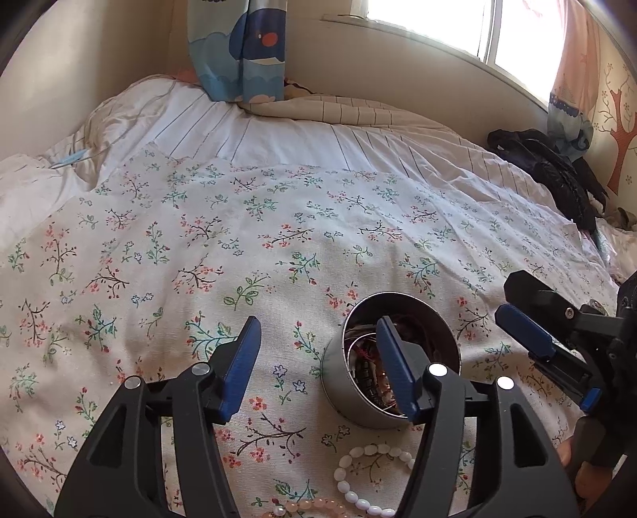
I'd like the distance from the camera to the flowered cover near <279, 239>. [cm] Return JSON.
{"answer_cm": 26.6}
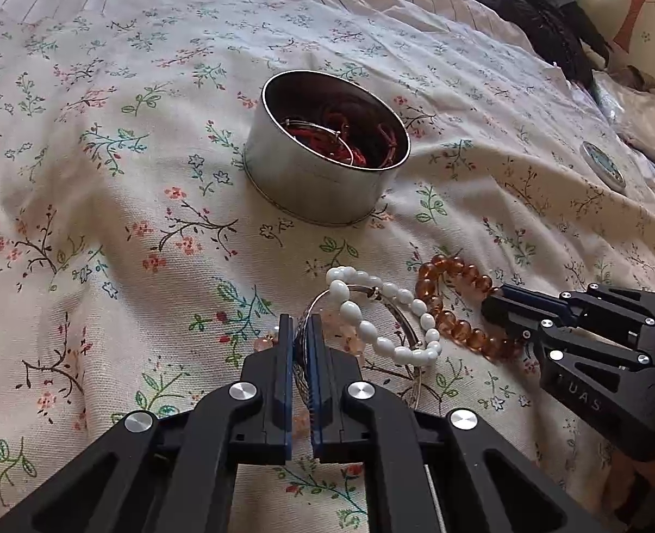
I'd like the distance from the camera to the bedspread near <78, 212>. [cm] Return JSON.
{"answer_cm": 14.1}
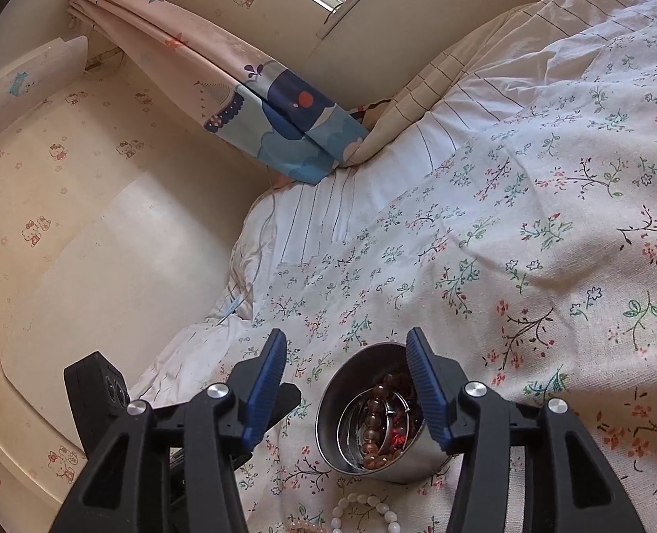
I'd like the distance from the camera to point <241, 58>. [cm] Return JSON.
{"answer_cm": 75.6}
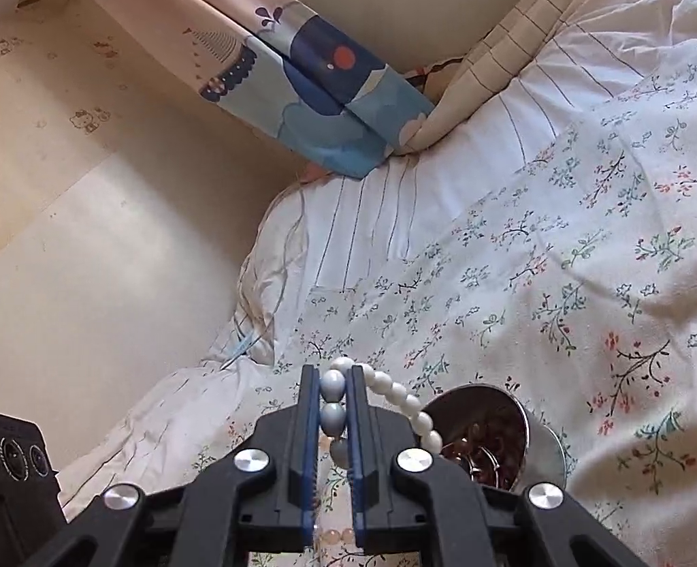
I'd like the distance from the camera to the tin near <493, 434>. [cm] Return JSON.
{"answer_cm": 22.2}
